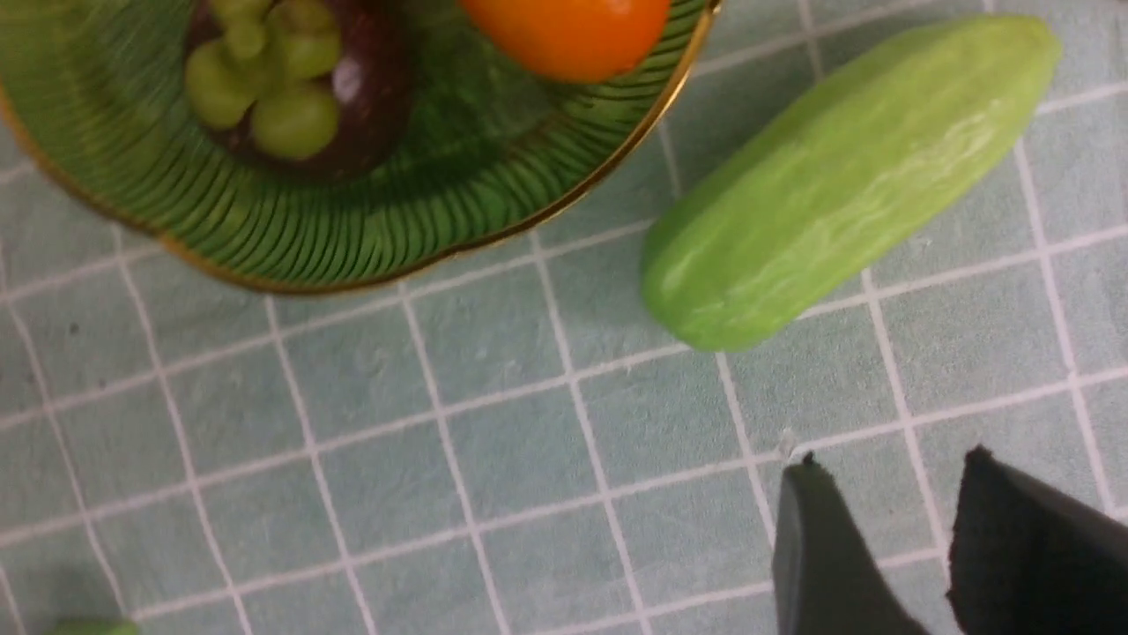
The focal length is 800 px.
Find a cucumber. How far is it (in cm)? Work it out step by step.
Location: (879, 148)
Opposite edges: (797, 100), (902, 240)
Apparent size = √((902 - 797)² + (240 - 100)²) = 175 px
Physical size ≈ 4.5 cm
Distance = focal length × physical size / apparent size = 800 × 4.5 / 175 = 20.6 cm
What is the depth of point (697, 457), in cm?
25.5
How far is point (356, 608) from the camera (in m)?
0.284
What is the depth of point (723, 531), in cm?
25.5
